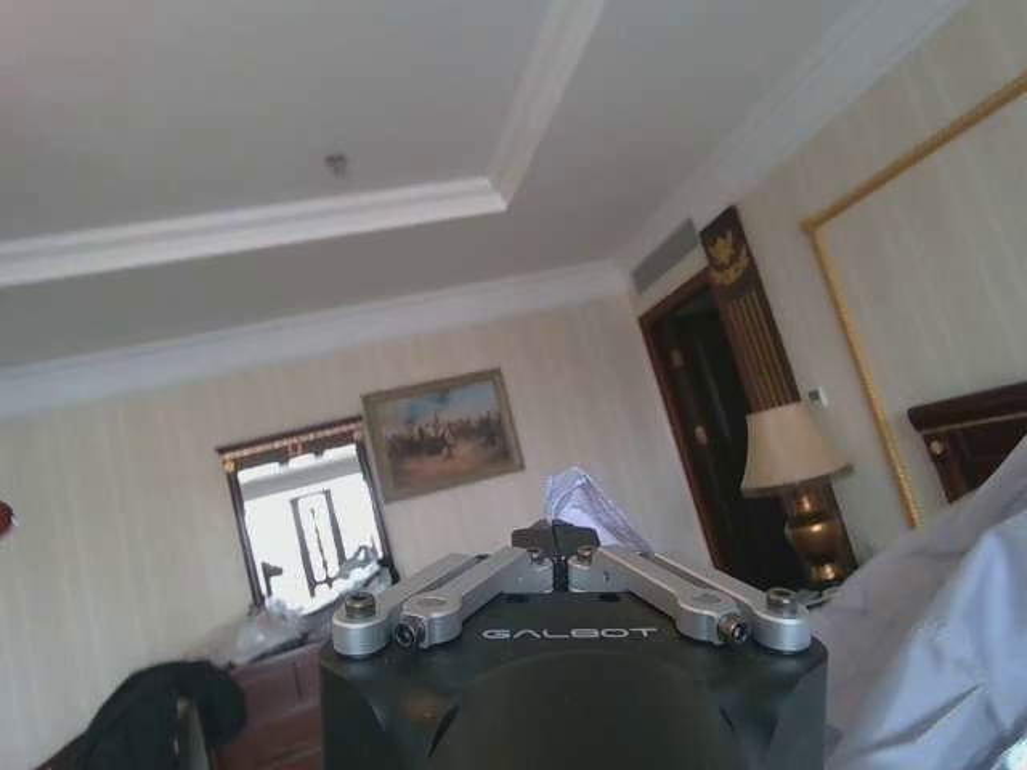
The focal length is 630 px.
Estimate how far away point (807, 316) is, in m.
2.629
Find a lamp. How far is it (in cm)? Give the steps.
Position in the image: (793, 459)
Edges: (750, 414), (842, 544)
Size in the image = sqrt((842 - 750)^2 + (544 - 414)^2) = 159 px
Physical size: about 61.7 cm
Distance = focal length * physical size / size in the image = 630 * 61.7 / 159 = 244.5 cm
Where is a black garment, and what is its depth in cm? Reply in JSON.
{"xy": [146, 706], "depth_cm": 232.8}
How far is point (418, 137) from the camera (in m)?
2.333
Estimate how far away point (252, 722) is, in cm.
264.8
